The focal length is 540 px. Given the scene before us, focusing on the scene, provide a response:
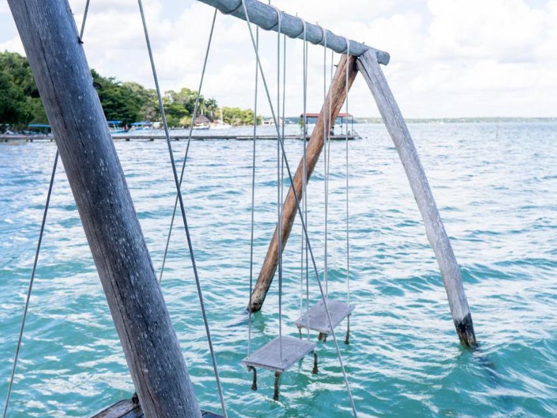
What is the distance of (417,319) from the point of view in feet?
25.1

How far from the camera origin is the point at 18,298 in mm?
8494

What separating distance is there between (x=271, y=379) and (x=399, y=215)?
11.7m

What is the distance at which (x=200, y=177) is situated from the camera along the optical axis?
2719 cm

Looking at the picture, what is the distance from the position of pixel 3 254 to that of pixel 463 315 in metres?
9.37

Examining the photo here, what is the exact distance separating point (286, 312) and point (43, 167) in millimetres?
28491

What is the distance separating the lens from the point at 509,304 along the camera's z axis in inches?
334

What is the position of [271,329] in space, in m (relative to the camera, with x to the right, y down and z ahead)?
(-0.10, 1.55, 6.96)

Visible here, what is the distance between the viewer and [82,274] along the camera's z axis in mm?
9556

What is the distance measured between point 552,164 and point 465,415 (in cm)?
3695

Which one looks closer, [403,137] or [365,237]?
[403,137]

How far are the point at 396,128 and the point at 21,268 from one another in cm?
776

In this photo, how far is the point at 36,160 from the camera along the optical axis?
36.6 meters

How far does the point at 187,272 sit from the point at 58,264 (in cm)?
259

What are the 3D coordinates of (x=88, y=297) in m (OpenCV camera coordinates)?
(-2.97, 1.39, 8.34)

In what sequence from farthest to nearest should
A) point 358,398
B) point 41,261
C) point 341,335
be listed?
point 41,261
point 341,335
point 358,398

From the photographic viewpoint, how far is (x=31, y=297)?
27.3 ft

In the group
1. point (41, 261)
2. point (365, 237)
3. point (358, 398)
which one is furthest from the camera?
point (365, 237)

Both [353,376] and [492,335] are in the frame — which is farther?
[492,335]

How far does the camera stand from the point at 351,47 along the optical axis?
5.46 m

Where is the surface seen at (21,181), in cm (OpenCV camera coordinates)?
(-1207, -131, 2468)

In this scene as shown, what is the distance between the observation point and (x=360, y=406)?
531cm

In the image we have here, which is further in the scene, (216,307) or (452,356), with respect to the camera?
(216,307)
